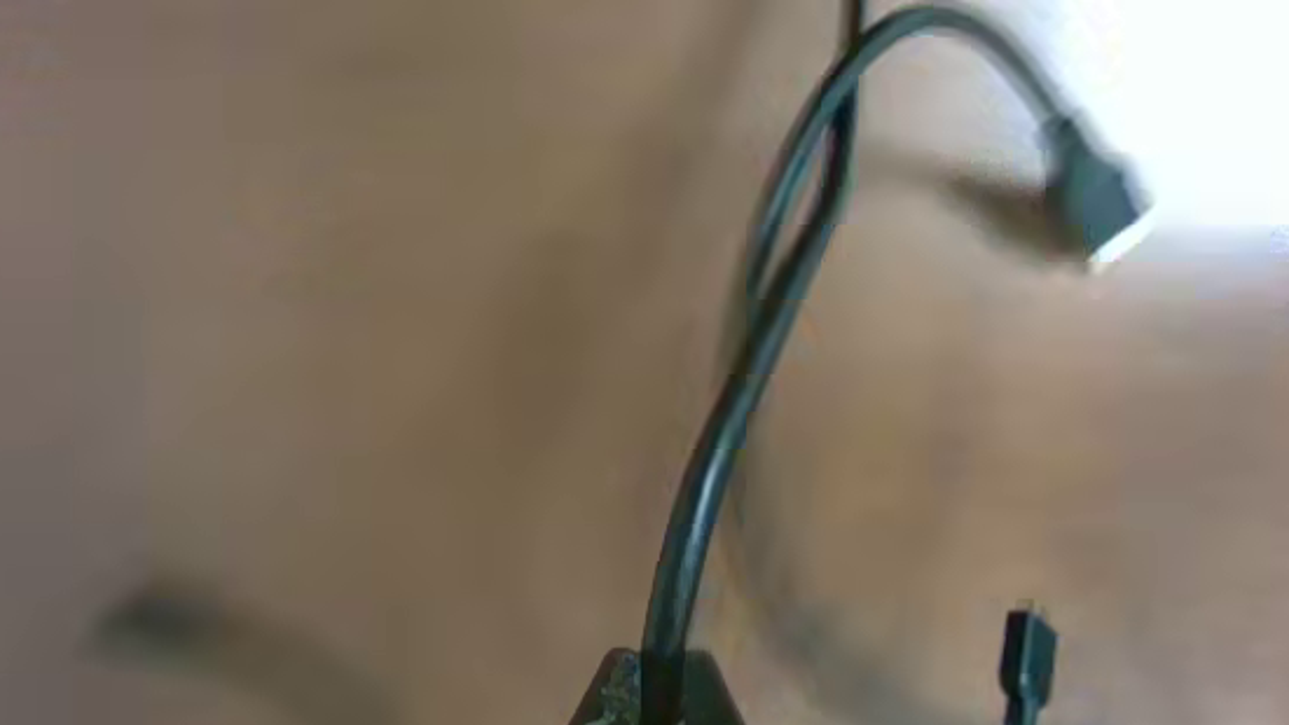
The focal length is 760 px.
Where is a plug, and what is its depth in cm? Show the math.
Position in the image: (1096, 199)
Edges: (1046, 134), (1130, 247)
Span in the image = sqrt((1130 - 1046)**2 + (247 - 134)**2) = 141 px
Actual span ~ 4.3 cm
Distance from the camera = focal length * actual span / span in the image = 760 * 4.3 / 141 = 23.2 cm
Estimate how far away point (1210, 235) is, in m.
0.232
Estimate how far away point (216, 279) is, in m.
0.251
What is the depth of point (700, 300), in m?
0.243
